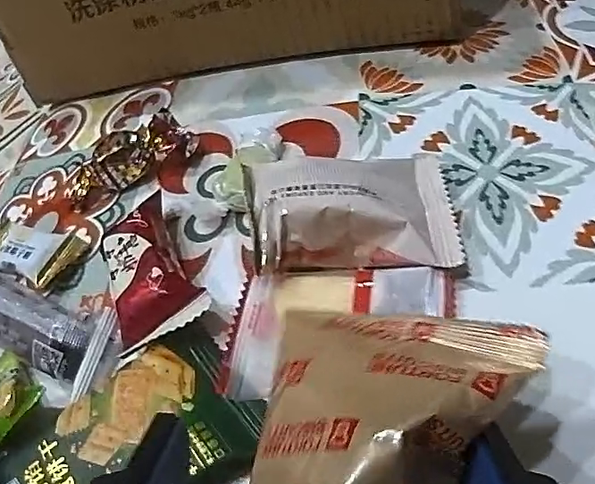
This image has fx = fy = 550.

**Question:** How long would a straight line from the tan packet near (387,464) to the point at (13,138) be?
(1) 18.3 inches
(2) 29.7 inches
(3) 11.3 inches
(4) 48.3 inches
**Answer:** 3

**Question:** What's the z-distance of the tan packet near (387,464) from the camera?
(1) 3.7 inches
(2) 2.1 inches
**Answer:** 1

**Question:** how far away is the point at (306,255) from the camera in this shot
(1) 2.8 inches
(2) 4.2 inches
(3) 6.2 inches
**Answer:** 3

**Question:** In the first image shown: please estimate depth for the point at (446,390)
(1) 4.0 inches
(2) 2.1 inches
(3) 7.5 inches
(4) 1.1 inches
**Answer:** 1

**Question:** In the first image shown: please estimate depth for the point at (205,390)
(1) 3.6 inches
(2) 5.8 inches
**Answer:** 2

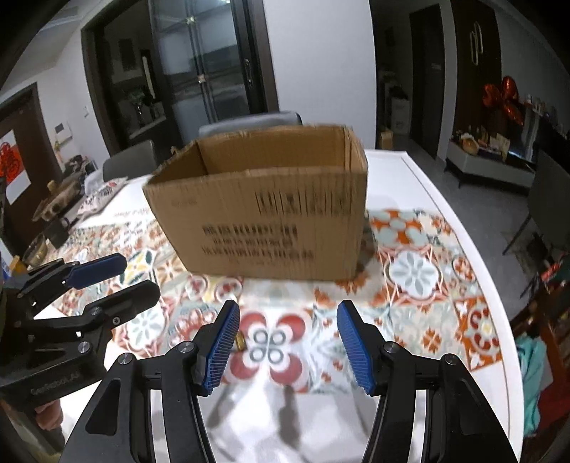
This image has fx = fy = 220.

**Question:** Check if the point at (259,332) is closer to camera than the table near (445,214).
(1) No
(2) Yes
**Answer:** 2

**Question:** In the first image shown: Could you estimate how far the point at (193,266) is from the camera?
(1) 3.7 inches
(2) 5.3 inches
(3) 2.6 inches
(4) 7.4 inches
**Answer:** 4

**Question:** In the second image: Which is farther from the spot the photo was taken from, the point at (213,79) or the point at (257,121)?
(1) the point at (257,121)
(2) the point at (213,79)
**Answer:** 2

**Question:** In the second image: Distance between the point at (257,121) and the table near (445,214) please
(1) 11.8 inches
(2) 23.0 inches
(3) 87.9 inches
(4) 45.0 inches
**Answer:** 2

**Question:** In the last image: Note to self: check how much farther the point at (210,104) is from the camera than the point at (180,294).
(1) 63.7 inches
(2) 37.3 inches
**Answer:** 2

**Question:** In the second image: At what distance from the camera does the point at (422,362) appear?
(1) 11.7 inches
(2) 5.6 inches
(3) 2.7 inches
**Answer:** 3

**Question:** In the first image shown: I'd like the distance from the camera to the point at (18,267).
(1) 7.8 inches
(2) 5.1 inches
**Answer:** 1

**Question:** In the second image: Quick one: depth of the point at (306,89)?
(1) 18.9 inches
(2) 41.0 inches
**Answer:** 2

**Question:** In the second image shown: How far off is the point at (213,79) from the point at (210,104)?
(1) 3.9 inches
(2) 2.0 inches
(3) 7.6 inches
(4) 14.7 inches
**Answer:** 3

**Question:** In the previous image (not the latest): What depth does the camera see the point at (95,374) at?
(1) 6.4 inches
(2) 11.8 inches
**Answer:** 1

